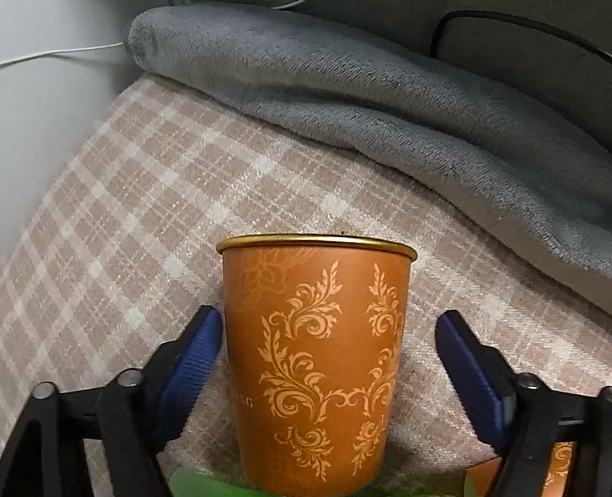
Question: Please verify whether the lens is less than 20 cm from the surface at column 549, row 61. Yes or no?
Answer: Yes

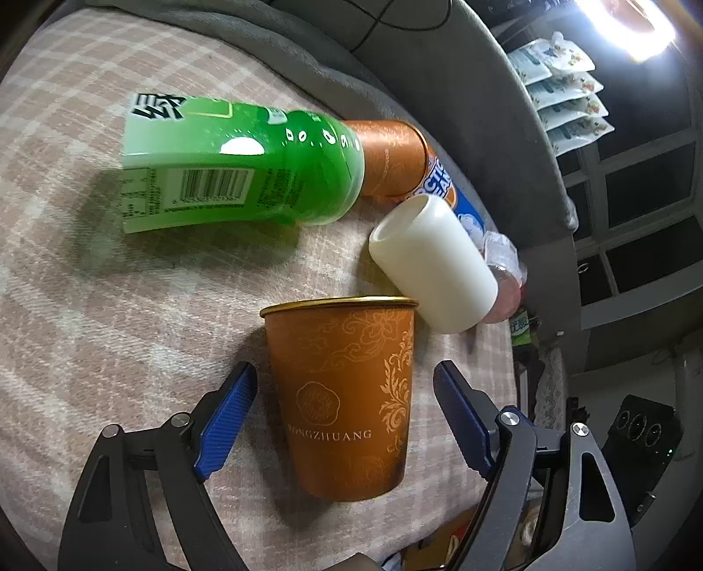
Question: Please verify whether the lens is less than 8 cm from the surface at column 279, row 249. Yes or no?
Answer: No

